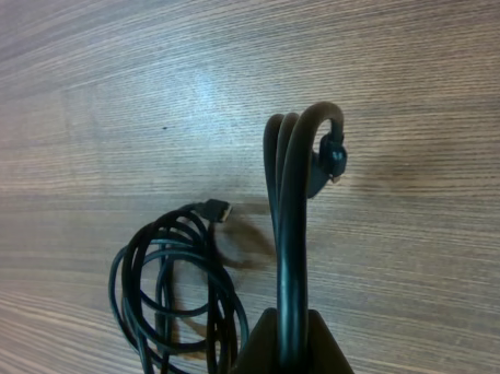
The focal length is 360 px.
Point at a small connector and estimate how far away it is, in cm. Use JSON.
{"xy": [213, 209], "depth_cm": 27.9}
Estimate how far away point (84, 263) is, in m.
0.36
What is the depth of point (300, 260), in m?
0.07
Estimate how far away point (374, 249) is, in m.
0.24
